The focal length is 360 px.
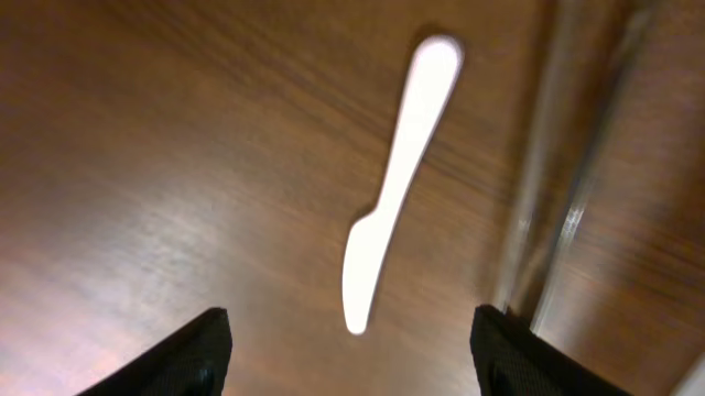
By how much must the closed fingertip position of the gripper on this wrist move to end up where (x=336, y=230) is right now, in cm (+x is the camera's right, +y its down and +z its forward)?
(-0.9, -1.5, 11.8)

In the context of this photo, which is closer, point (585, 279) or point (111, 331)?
point (585, 279)

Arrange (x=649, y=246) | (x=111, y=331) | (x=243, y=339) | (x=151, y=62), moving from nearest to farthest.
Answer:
1. (x=649, y=246)
2. (x=151, y=62)
3. (x=243, y=339)
4. (x=111, y=331)

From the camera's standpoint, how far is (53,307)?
27.7cm

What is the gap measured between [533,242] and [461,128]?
7.4 centimetres

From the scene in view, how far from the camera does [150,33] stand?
20.4cm

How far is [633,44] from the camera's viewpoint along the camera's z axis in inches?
6.34

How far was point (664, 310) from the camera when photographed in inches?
7.44

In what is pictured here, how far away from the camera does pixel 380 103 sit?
7.45 inches

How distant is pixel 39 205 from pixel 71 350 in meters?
0.122

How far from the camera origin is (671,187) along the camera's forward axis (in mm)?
173

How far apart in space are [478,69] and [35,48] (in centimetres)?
26.5

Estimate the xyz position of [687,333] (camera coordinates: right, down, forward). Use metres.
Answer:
(0.179, 0.072, 0.190)

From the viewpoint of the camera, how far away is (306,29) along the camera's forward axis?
0.187 m

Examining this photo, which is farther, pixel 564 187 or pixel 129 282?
pixel 129 282

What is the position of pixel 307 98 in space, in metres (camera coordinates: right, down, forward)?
(-0.025, -0.055, 0.196)

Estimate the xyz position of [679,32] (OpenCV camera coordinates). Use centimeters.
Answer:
(14.4, -7.4, 15.7)

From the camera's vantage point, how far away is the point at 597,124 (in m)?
0.172

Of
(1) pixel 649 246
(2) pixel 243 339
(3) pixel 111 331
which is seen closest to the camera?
(1) pixel 649 246

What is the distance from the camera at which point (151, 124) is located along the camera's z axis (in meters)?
0.219

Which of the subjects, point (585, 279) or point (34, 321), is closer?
point (585, 279)

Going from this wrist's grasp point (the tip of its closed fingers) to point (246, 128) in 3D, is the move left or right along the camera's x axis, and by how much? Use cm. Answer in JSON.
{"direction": "left", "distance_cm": 6.1}

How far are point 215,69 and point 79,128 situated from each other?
10.6 cm

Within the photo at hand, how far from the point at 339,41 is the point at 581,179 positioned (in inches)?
5.60

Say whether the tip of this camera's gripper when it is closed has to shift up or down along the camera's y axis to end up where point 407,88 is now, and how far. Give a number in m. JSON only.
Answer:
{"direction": "up", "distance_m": 0.091}

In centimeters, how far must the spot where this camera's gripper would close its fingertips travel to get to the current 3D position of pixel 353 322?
14.0

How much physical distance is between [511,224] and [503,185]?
0.023m
